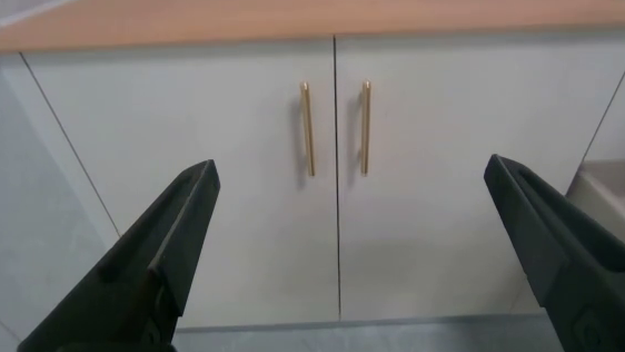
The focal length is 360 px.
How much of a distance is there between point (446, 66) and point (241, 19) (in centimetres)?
27.2

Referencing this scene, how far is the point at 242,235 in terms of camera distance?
2.194 feet

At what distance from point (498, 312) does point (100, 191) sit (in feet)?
2.891

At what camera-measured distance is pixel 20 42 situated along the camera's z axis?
457mm

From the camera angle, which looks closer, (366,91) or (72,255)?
(366,91)

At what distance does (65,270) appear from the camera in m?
0.581

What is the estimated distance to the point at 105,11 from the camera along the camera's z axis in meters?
0.555

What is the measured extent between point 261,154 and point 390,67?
227 millimetres

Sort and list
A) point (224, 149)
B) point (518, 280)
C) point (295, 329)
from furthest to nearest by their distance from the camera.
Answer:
point (295, 329), point (518, 280), point (224, 149)

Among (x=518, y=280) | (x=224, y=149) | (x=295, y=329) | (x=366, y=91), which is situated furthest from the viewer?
(x=295, y=329)

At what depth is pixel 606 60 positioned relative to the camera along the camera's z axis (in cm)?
47.3

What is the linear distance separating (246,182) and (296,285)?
0.950ft

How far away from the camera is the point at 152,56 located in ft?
1.538

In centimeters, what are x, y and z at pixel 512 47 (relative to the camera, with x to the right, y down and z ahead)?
(25.9, -16.7, 46.2)

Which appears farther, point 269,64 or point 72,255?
point 72,255

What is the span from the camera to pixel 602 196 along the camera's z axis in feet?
1.837

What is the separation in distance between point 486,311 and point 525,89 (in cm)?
56.9

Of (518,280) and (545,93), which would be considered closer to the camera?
(545,93)

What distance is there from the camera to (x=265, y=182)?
1.953 feet

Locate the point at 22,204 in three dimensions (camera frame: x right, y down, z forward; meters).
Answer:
(-0.402, 0.040, 0.513)

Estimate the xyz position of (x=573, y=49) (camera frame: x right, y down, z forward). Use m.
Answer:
(0.343, -0.166, 0.463)

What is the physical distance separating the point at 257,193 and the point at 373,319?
1.525ft

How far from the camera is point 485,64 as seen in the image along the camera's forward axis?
47.5 cm
